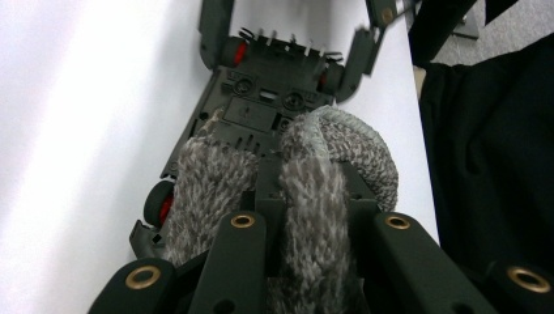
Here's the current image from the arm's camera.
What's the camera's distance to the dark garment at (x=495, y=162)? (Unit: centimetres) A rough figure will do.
About 25cm from the camera.

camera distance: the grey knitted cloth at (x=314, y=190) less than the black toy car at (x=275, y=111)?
Yes

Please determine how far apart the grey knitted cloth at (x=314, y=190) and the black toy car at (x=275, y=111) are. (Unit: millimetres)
Close to 66mm.

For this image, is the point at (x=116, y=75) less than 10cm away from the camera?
No

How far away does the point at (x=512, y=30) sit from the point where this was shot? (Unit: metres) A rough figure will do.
Roughly 1.23m.

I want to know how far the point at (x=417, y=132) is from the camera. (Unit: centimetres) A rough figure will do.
The depth is 19cm.

